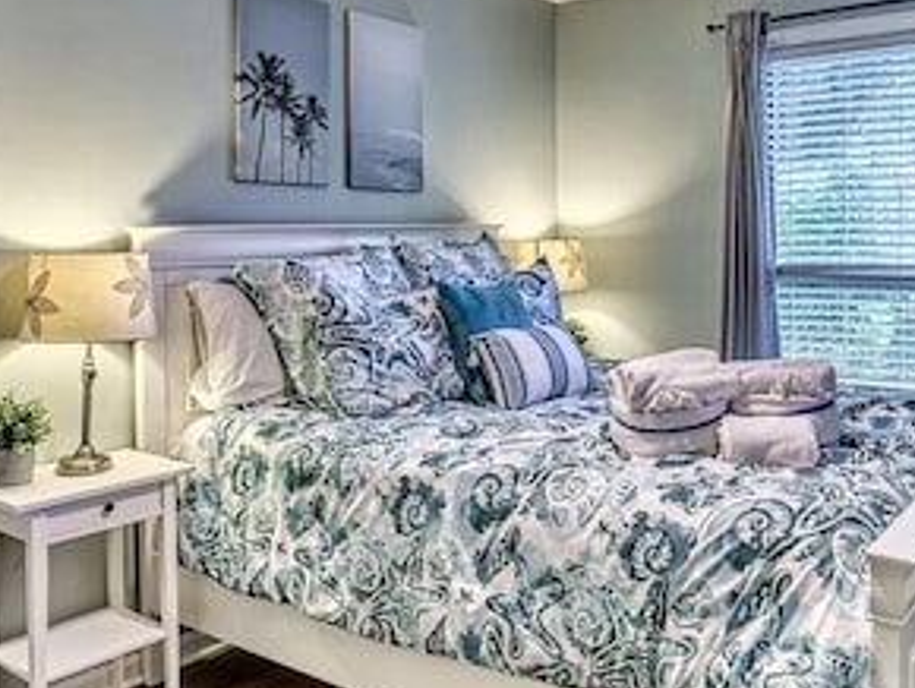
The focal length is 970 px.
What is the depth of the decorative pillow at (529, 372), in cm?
312.1
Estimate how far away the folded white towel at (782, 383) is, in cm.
242.2
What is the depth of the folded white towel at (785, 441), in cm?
229.9
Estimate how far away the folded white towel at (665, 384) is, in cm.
242.8
